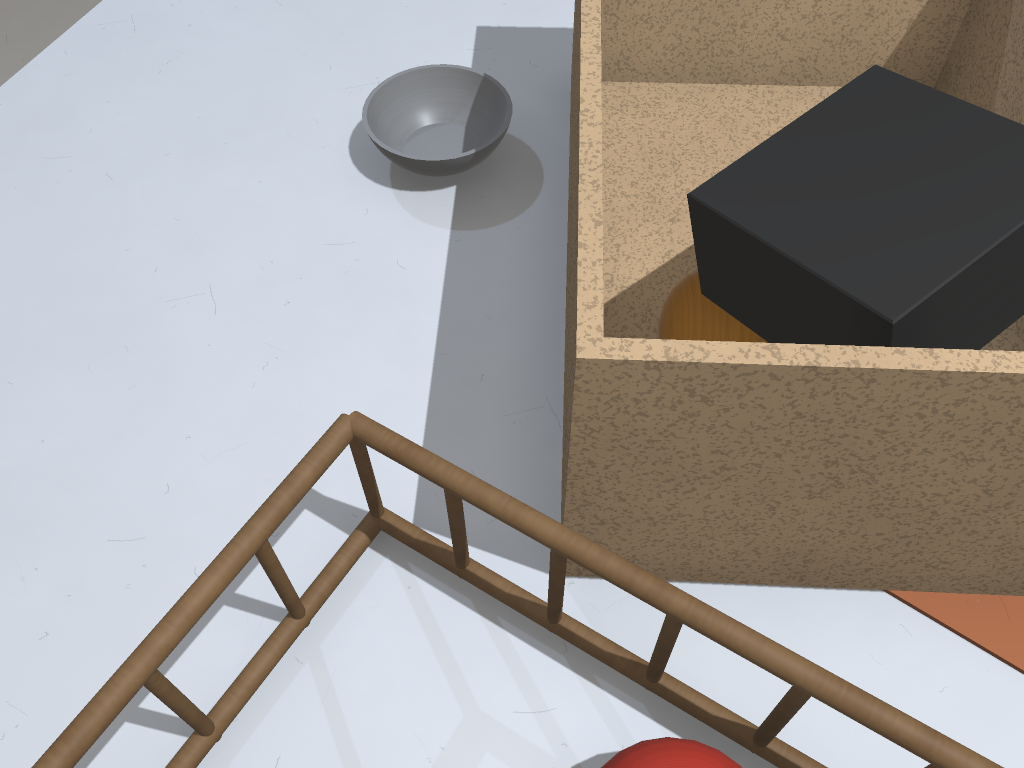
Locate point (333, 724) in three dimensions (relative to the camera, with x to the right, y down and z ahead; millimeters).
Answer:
(-77, 147, 385)

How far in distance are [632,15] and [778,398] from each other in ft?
1.26

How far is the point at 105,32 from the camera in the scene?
26.87 inches

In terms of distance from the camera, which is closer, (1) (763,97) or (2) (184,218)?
(2) (184,218)

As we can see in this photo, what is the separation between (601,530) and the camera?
37.9 cm

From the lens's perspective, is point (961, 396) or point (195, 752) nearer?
point (961, 396)

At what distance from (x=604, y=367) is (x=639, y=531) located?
11.8cm

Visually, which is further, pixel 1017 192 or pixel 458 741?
pixel 458 741

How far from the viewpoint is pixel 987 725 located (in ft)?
1.25

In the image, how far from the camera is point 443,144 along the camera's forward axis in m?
0.60

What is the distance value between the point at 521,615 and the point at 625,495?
0.313 ft

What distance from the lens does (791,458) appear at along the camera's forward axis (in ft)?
1.06

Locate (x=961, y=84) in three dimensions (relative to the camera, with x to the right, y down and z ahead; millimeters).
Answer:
(291, -194, 577)

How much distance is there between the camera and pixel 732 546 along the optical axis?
1.262 feet

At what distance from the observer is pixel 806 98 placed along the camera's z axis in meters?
0.62

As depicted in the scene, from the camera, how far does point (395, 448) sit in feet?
1.16

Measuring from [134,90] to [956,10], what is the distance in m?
0.56
